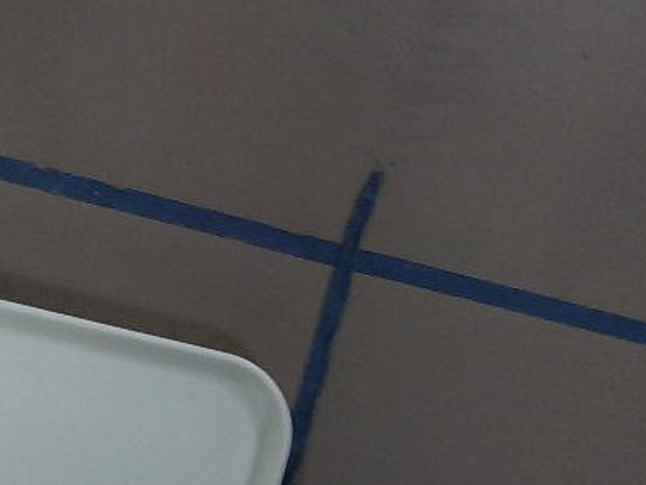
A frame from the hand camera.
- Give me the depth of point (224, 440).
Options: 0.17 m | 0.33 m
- 0.33 m
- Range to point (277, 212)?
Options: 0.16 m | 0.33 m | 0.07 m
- 0.33 m
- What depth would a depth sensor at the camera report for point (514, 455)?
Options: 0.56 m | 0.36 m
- 0.36 m
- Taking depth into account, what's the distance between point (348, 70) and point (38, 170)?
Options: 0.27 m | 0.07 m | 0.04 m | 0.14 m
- 0.14 m
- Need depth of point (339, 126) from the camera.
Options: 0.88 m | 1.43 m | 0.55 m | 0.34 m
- 0.34 m
